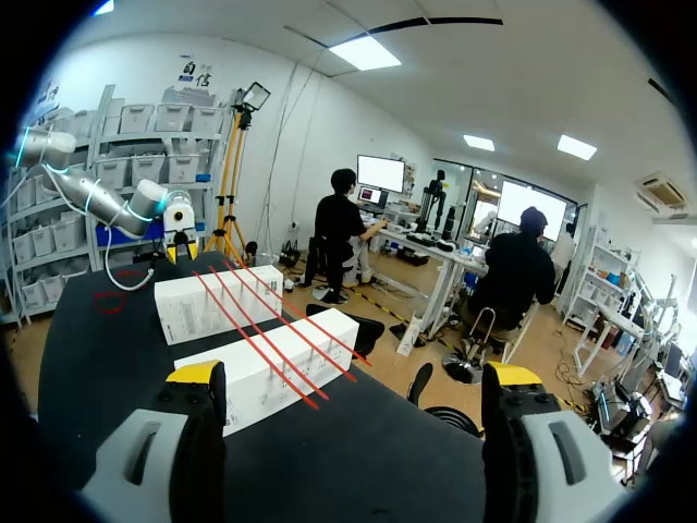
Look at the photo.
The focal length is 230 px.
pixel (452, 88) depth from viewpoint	2.02 metres.
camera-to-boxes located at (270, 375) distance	0.25 metres.
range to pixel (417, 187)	5.43 metres.
